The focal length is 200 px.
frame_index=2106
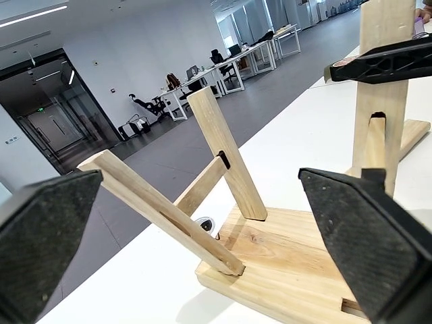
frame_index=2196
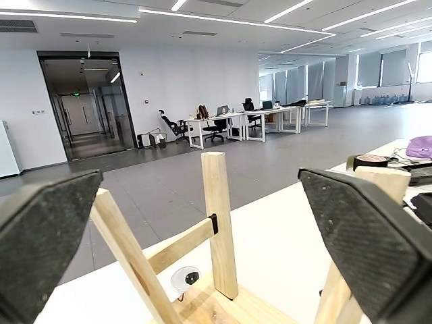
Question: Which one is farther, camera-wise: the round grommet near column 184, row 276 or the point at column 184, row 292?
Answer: The round grommet near column 184, row 276.

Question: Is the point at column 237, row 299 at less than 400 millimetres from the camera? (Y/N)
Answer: Y.

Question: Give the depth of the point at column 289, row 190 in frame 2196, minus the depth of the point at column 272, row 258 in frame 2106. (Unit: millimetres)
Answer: 484 millimetres.

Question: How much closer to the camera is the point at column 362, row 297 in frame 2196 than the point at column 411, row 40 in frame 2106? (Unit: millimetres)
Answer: 84 millimetres.

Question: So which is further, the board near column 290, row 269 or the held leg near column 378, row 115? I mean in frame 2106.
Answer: The board.

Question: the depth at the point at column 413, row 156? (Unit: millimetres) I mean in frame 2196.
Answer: Approximately 828 millimetres.

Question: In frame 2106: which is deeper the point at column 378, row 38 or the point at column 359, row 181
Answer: The point at column 378, row 38.

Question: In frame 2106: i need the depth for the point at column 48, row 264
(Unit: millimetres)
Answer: Approximately 61 millimetres.

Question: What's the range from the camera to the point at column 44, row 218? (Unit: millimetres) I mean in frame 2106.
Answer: Approximately 61 millimetres.

